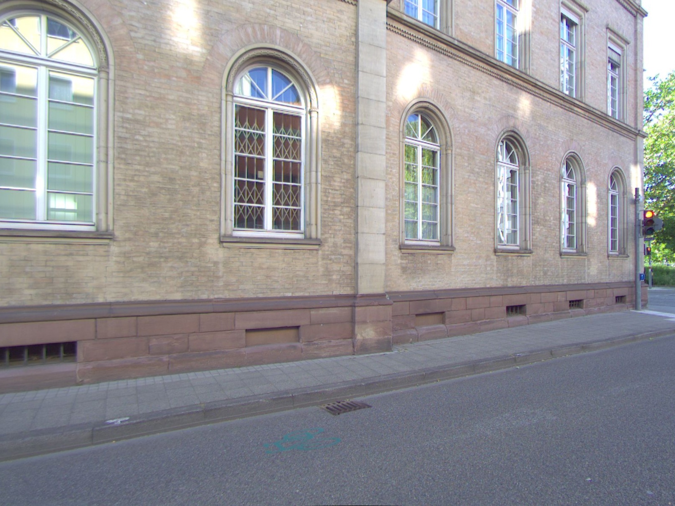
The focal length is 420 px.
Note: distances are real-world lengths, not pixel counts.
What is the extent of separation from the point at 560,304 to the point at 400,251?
6.03m

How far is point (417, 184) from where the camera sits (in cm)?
842

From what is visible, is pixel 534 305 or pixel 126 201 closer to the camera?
pixel 126 201

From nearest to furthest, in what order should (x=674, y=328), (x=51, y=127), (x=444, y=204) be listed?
(x=51, y=127) → (x=444, y=204) → (x=674, y=328)

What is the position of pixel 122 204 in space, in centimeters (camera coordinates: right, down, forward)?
(-279, -61, 556)

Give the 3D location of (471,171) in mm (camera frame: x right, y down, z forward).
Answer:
(2973, -1729, 9078)

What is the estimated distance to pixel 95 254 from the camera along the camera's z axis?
5.40m

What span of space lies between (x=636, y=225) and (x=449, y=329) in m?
9.79

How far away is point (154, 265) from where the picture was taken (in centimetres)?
570

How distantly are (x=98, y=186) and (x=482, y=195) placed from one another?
746 centimetres

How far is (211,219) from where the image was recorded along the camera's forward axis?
5963 millimetres

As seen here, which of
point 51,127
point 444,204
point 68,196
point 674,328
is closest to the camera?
point 51,127

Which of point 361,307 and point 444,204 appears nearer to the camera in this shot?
point 361,307

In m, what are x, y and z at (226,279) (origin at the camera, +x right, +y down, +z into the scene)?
(-1.60, 0.37, 6.09)

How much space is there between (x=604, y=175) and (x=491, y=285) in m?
6.81

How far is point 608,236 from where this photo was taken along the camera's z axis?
45.7 feet

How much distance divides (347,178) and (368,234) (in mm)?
968

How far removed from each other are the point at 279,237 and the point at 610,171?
12680mm

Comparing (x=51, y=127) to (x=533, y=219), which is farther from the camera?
(x=533, y=219)

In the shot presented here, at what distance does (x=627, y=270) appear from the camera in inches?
549

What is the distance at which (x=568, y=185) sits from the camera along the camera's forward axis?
39.7ft

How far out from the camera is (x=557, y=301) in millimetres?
11039

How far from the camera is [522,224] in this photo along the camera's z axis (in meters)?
10.3
